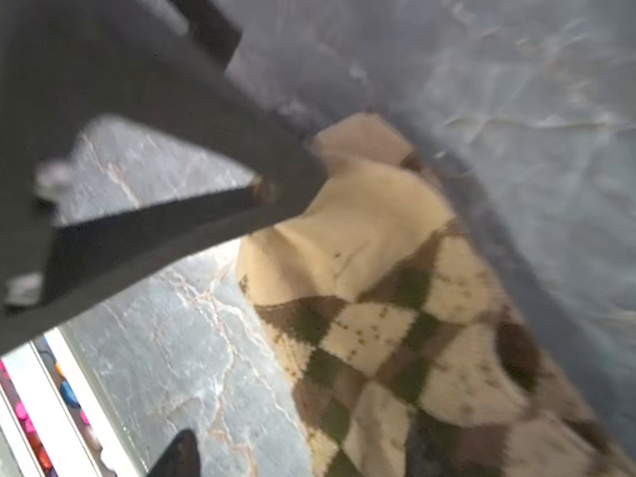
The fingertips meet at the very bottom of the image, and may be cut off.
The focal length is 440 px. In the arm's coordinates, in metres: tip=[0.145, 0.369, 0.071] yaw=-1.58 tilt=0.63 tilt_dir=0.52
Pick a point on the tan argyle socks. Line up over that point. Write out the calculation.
Tan argyle socks: pixel (414, 345)
Spot straight below the gripper: (348, 397)
Error right in the image ≈ 0.019 m
Error up in the image ≈ 0.016 m
Image right, in the arm's axes = (cos(yaw), sin(yaw)) = (cos(-1.58), sin(-1.58)) = (-0.009, -1.000)
Image up, in the arm's axes = (-sin(yaw), cos(yaw)) = (1.000, -0.009)
Move = error right × image right + error up × image up = 0.019 × (-0.009, -1.000) + 0.016 × (1.000, -0.009) = (0.016, -0.019) m
Target = tip + move = (0.145, 0.369) + (0.016, -0.019) = (0.161, 0.350) m
Length of the move = √(0.016² + (-0.019)²) = 0.025 m
Lined up before the move (within 0.02 m)? 0.025 ≥ 0.02, so no
